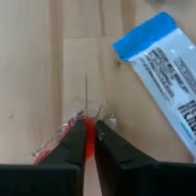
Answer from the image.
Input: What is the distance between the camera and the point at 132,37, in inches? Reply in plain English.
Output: Somewhere near 3.4 inches.
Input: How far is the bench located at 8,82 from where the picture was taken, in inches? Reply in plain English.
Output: Approximately 3.8 inches.
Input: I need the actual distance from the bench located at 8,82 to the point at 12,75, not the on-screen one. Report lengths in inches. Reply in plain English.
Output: They're about 0.2 inches apart.
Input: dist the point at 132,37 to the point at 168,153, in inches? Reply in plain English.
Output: It's about 2.4 inches.
